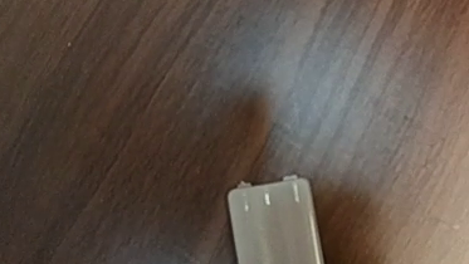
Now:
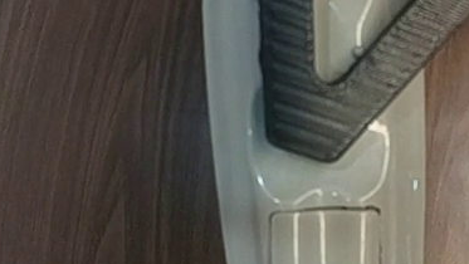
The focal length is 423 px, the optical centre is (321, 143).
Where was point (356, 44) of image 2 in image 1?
moved
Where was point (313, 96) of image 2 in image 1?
moved
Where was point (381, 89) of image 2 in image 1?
moved
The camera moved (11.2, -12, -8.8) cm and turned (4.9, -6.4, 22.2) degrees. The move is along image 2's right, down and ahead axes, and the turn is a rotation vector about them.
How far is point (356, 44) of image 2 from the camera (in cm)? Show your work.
Same point in image 1: it moved, so can't triangulate
Depth ≈ 8.2 cm
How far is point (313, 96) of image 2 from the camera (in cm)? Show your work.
Same point in image 1: it moved, so can't triangulate
Depth ≈ 7.8 cm
